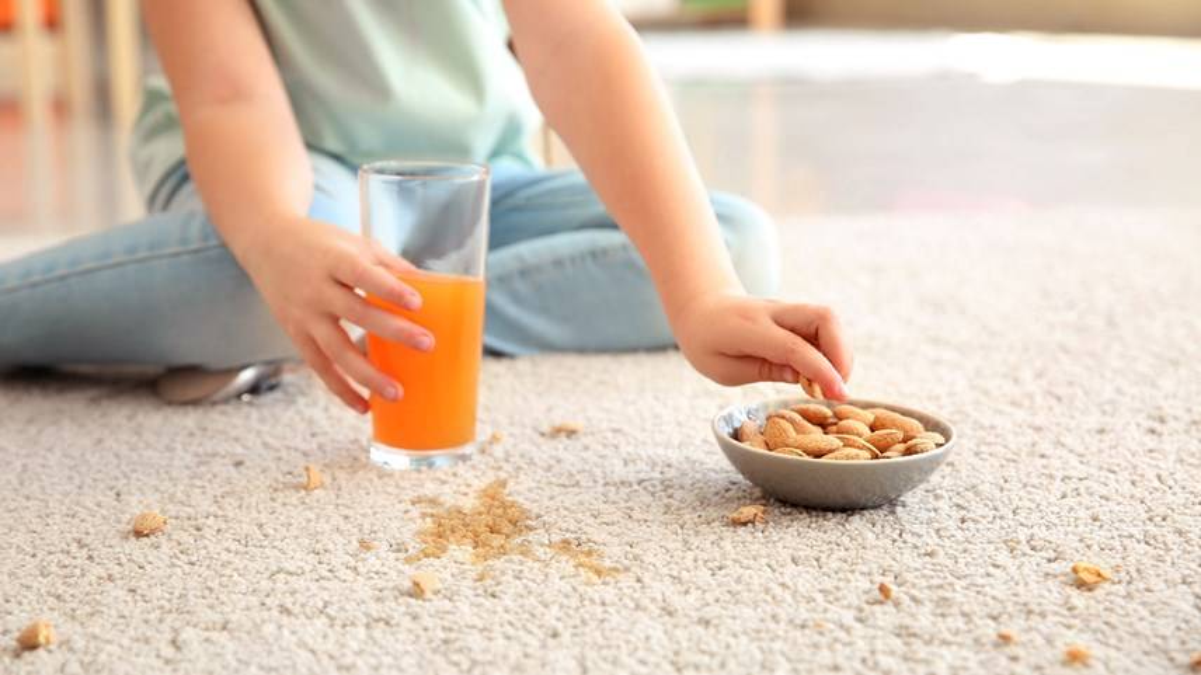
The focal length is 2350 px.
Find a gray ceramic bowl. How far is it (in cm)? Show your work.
Position in the image: (825, 472)
Opposite edges: (721, 449), (932, 472)
Apparent size = √((932 − 721)² + (472 − 449)²) = 212 px
Real size ≈ 9.8 cm
Distance = focal length × real size ÷ apparent size = 2350 × 9.8 ÷ 212 = 108.6 cm
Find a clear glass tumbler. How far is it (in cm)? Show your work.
Position in the image: (446, 309)
Opposite edges: (430, 163), (430, 466)
Apparent size = 466 − 163 = 303 px
Real size ≈ 14.7 cm
Distance = focal length × real size ÷ apparent size = 2350 × 14.7 ÷ 303 = 114.0 cm
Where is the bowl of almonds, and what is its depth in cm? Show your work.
Position in the image: (834, 449)
Opposite edges: (719, 444), (946, 455)
Apparent size = √((946 − 719)² + (455 − 444)²) = 227 px
Real size ≈ 10.6 cm
Distance = focal length × real size ÷ apparent size = 2350 × 10.6 ÷ 227 = 109.7 cm
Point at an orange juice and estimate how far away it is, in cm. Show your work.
Position in the image: (432, 369)
Opposite edges: (416, 449), (451, 277)
Apparent size = √((451 − 416)² + (449 − 277)²) = 176 px
Real size ≈ 8.7 cm
Distance = focal length × real size ÷ apparent size = 2350 × 8.7 ÷ 176 = 116.2 cm
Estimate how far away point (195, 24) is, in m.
1.272
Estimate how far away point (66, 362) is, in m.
1.372
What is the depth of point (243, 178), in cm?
122.7
